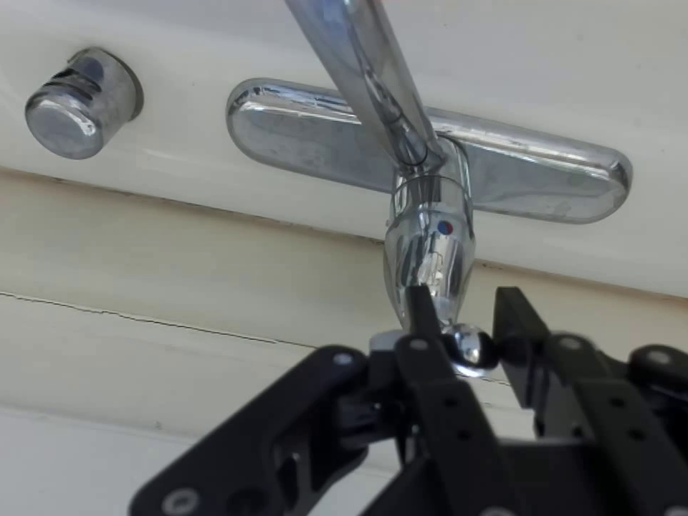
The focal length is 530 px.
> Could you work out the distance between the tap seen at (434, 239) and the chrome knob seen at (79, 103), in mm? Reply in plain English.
Straight-line distance, the tap seen at (434, 239) to the chrome knob seen at (79, 103): 204 mm.
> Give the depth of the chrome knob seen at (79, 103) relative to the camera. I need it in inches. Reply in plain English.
Seen from the camera, the chrome knob seen at (79, 103) lies at a depth of 11.5 in.
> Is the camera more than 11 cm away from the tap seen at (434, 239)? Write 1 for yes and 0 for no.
1
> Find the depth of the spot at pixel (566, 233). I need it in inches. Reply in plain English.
In camera coordinates, the spot at pixel (566, 233) has a depth of 14.7 in.
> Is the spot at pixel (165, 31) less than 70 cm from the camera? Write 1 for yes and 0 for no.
1
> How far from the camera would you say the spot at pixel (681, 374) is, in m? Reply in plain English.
The z-distance from the camera to the spot at pixel (681, 374) is 0.109 m.
